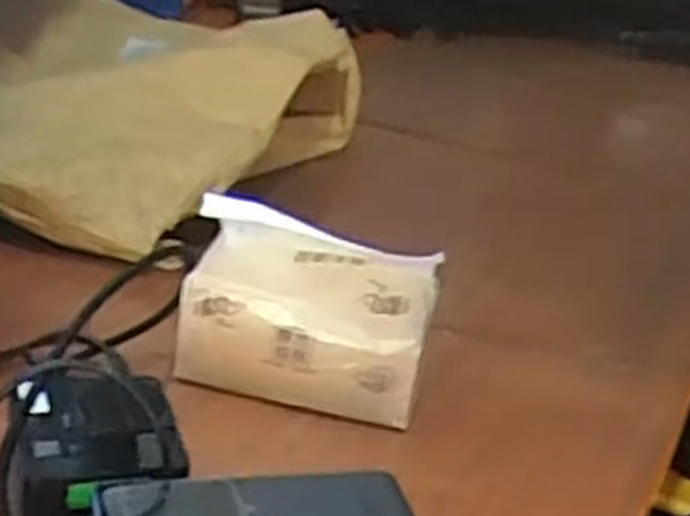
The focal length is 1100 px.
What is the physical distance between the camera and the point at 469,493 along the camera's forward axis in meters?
0.549

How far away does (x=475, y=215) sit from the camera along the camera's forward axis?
1047 mm

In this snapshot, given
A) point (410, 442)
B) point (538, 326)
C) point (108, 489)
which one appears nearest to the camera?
point (108, 489)

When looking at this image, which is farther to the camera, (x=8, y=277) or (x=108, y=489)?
(x=8, y=277)

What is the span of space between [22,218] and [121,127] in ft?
0.300

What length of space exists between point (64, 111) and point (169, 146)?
0.248 ft

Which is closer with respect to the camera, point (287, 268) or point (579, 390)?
point (287, 268)

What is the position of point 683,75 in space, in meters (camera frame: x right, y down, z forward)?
(0.453, -0.244, 1.503)

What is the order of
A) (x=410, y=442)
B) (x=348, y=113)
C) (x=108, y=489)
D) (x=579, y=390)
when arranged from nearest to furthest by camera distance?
(x=108, y=489) < (x=410, y=442) < (x=579, y=390) < (x=348, y=113)

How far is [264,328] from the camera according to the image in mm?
581

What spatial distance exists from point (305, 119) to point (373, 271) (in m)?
0.421

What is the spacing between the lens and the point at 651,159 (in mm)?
1179

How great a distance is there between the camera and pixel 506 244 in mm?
1053

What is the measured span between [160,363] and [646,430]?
28.3cm

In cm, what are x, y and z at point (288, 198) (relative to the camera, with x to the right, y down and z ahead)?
(-5.2, -5.4, 100.4)

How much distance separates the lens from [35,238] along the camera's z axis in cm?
73.9

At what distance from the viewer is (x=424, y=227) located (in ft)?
3.453

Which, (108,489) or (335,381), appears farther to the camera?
(335,381)

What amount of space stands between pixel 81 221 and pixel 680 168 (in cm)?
70.2

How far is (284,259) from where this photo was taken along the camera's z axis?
603 millimetres

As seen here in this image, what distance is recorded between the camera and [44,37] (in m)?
1.066

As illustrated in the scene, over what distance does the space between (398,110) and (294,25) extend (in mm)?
291

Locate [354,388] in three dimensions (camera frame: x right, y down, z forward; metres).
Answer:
(0.005, 0.071, 0.588)
